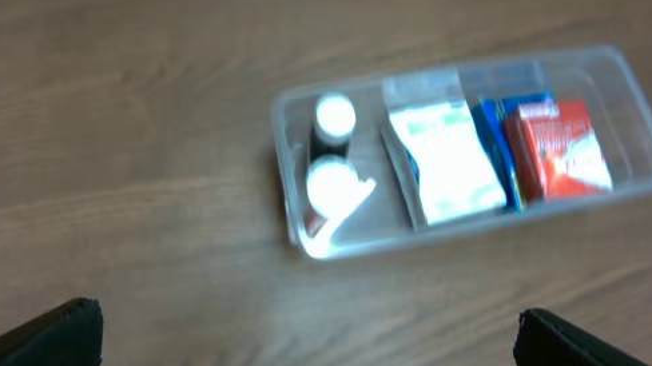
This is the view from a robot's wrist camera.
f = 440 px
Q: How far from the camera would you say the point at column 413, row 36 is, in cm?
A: The camera is 48.4cm from the point at column 413, row 36.
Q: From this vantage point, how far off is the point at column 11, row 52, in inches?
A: The point at column 11, row 52 sits about 16.3in away.
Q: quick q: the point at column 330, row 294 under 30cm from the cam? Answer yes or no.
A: no
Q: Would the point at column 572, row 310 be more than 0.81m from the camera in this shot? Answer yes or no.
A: no
